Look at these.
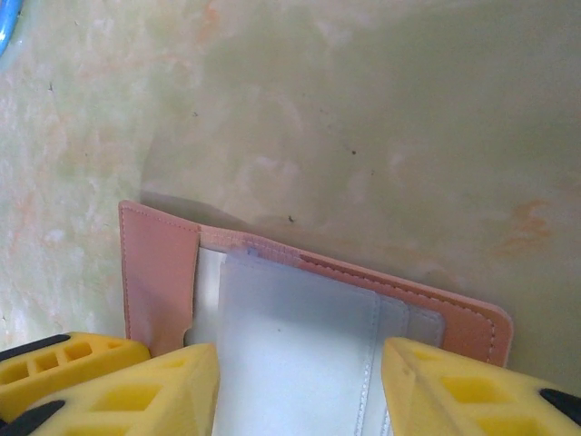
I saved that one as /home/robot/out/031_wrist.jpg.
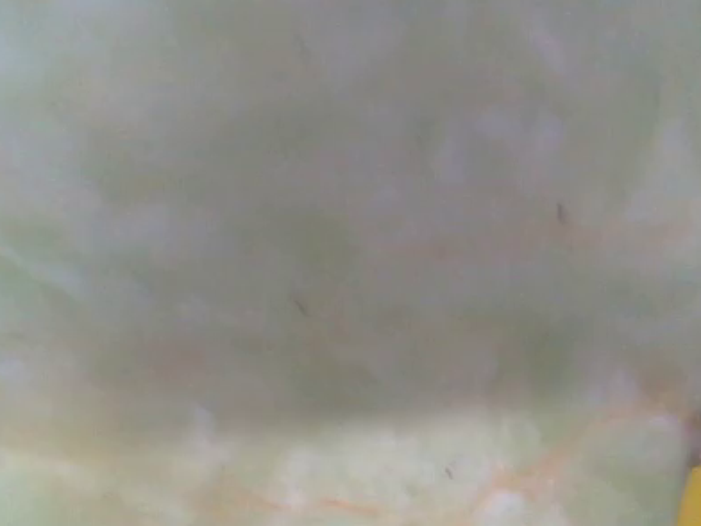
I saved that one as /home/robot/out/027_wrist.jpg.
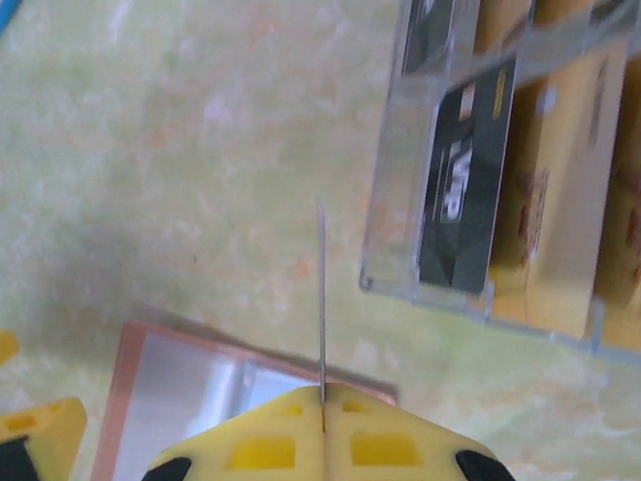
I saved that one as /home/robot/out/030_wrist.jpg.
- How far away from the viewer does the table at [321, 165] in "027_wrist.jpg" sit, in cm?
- 13.0 cm
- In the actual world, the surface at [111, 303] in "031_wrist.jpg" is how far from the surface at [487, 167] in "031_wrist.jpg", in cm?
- 19.2 cm
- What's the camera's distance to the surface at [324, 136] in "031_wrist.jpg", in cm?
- 10.7 cm
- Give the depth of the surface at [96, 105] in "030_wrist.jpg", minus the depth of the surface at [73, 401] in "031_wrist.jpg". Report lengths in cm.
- 21.0 cm
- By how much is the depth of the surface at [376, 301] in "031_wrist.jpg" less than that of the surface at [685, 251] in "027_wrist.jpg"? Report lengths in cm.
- 3.8 cm
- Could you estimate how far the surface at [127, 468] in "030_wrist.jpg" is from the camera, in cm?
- 25.4 cm
